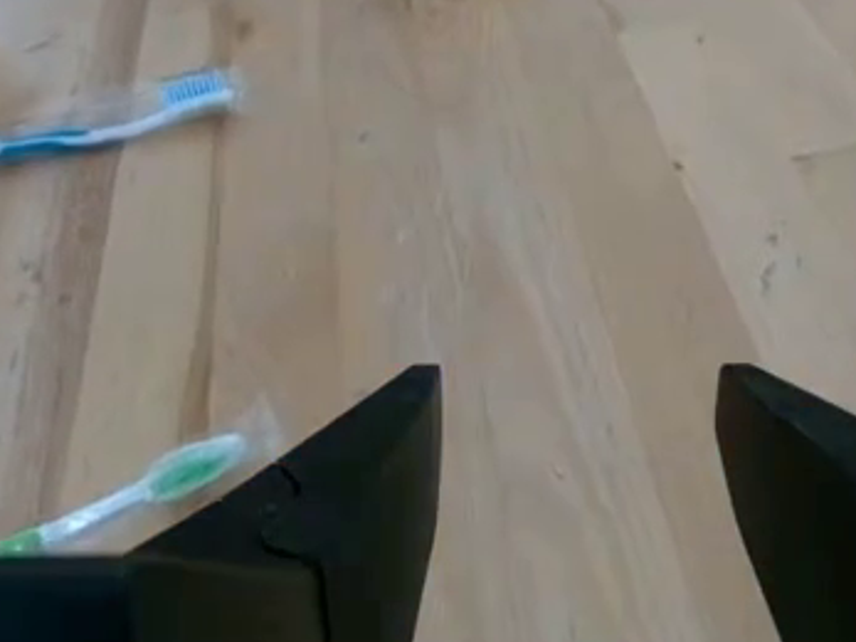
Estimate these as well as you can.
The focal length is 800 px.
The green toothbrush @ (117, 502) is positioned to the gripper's left.
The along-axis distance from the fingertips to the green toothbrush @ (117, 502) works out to 4.3 inches.
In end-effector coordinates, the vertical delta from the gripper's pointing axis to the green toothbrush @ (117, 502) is 4.0 inches down.
